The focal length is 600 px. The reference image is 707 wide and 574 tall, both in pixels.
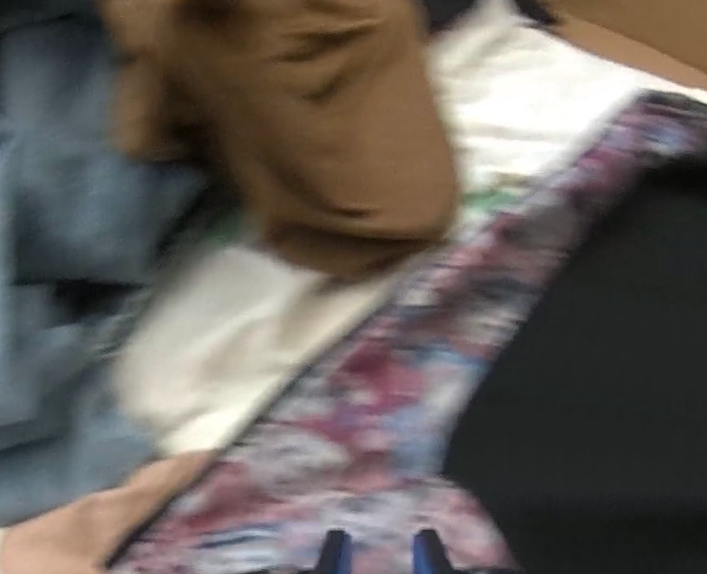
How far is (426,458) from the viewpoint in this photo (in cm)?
24.7

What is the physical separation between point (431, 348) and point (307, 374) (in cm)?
6.2

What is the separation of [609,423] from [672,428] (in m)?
0.03

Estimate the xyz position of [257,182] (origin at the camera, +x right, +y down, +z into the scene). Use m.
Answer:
(-0.045, -0.050, 0.274)

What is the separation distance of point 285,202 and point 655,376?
7.98 inches

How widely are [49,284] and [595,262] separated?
0.958 feet

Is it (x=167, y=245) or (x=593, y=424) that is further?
(x=167, y=245)

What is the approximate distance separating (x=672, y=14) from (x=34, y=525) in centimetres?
74.1

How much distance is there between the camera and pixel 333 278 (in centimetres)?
31.3

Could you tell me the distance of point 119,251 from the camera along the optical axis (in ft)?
0.90

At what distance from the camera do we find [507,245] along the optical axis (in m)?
0.30

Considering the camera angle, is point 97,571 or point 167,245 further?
point 167,245

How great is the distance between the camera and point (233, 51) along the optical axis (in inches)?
9.41

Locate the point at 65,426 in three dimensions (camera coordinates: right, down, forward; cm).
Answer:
(-13.3, 5.9, 24.4)

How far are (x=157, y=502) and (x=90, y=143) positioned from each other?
0.567 feet

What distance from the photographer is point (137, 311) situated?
29.2 centimetres

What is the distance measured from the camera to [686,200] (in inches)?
13.85

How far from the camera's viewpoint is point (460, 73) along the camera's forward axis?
1.502ft

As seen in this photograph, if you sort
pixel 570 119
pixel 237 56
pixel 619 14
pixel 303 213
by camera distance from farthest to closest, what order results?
pixel 619 14 > pixel 570 119 > pixel 303 213 > pixel 237 56

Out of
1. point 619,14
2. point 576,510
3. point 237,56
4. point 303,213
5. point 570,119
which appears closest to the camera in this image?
point 576,510

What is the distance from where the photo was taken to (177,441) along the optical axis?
0.854 feet

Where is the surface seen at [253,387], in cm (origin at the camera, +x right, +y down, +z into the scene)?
(-4.7, 4.6, 27.1)

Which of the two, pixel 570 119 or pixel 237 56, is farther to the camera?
pixel 570 119
